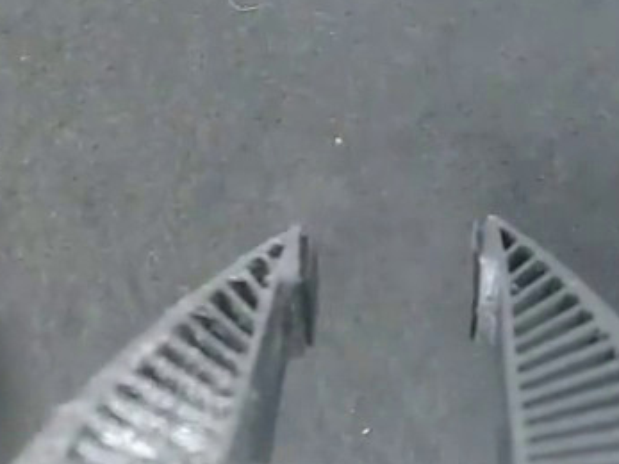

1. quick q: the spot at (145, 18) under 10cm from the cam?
no
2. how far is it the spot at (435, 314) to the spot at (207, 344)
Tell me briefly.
Best guess: 10.6cm.
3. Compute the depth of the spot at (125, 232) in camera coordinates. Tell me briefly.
Its depth is about 23.3cm.
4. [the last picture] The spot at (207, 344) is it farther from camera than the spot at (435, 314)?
no
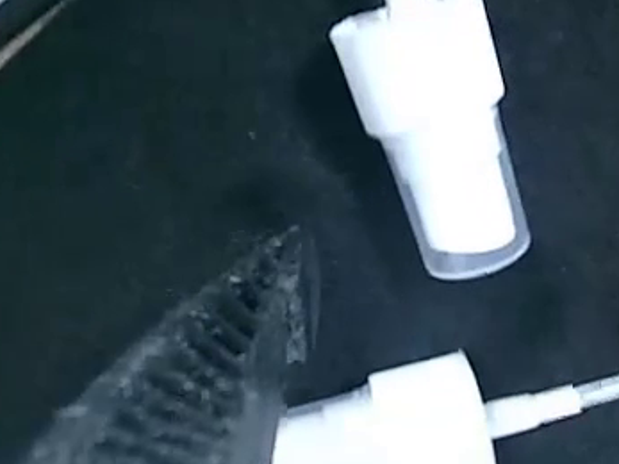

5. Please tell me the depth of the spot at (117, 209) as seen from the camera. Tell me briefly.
I'd say 13.9cm.
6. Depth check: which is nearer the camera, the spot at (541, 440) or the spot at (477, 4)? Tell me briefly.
The spot at (477, 4) is the nearer one.
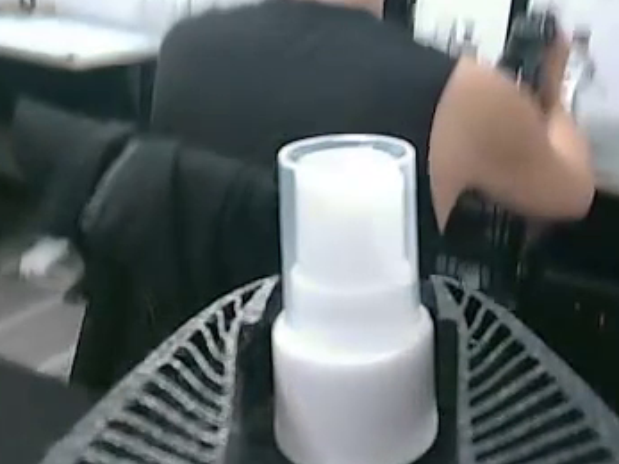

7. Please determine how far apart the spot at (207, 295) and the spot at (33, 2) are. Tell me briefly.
203.2cm
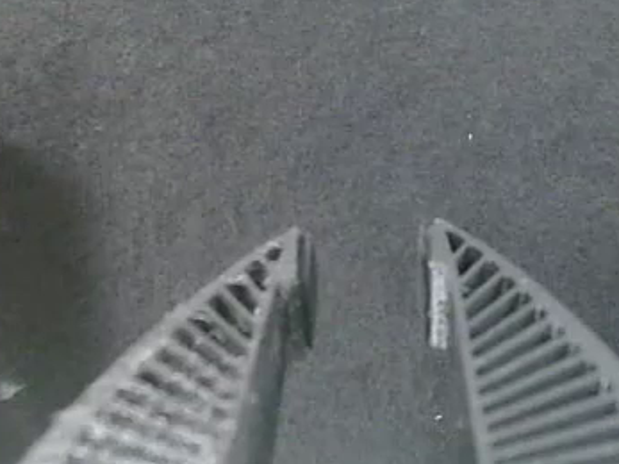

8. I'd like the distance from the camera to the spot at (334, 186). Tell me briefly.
Around 22.2cm.
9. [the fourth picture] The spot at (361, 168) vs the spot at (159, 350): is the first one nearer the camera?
no
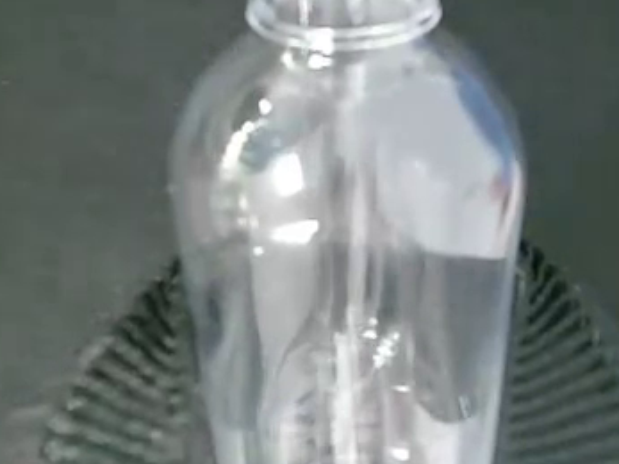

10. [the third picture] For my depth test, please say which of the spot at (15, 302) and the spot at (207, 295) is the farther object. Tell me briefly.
Probably the spot at (15, 302).
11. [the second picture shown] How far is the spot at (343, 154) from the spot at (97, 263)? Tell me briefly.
It comes to 4.5cm.
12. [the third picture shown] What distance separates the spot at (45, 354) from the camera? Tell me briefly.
Looks like 203.0cm.
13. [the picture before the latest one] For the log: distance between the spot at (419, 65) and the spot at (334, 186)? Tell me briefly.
approx 4.9cm
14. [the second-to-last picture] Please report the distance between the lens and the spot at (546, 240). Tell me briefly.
That's 21.0cm.
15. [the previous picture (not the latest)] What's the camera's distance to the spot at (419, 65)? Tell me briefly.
Close to 23.9cm.
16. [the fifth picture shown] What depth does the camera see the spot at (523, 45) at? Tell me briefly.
The depth is 20.4cm.
